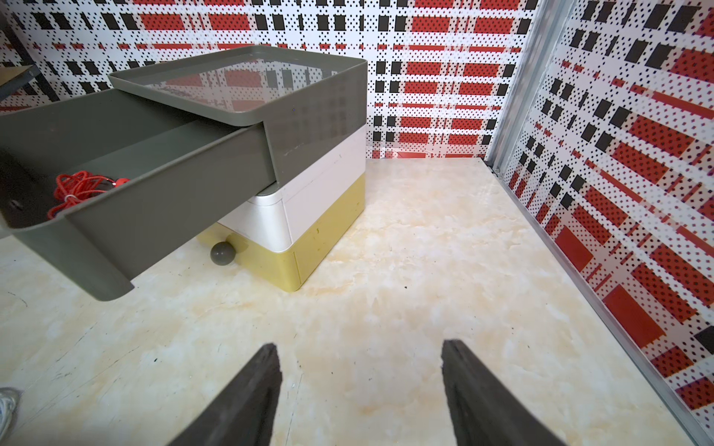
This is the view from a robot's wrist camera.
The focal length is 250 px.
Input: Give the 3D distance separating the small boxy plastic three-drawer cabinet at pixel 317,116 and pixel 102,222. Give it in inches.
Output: 7.2 inches
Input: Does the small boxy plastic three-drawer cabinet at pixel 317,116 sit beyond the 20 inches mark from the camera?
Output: no
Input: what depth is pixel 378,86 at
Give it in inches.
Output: 20.5 inches
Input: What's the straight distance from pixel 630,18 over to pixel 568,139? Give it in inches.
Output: 6.0 inches
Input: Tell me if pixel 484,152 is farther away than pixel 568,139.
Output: yes
